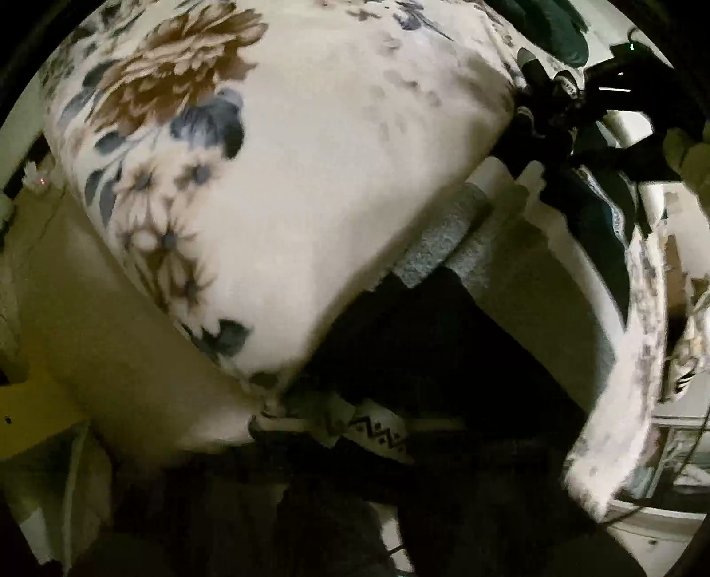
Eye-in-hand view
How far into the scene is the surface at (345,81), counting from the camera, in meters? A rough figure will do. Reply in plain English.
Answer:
The surface at (345,81) sits 0.13 meters from the camera.
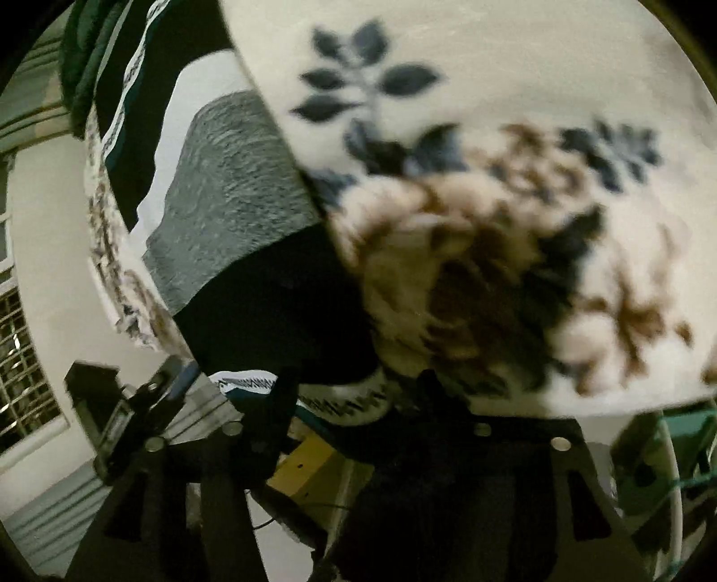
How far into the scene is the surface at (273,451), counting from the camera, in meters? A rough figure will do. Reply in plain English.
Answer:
The surface at (273,451) sits 0.07 meters from the camera.
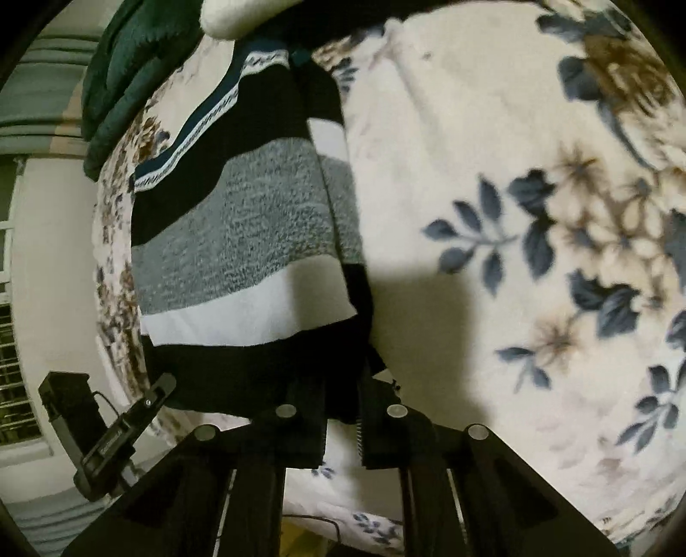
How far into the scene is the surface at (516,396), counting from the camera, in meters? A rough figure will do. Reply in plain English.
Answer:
The surface at (516,396) sits 0.12 meters from the camera.
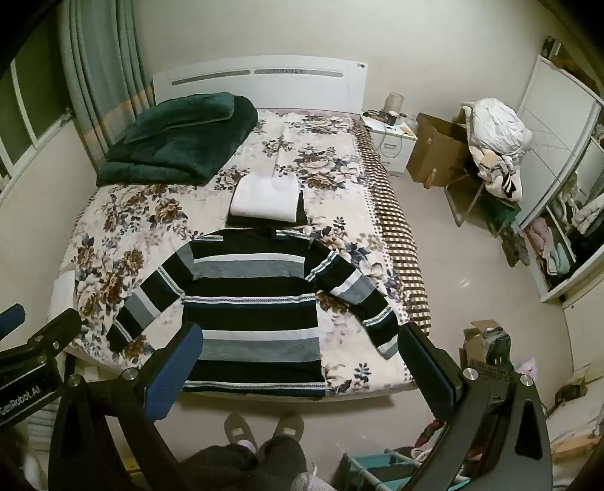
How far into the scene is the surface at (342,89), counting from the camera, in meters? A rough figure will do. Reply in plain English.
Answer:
The surface at (342,89) sits 1.53 meters from the camera.
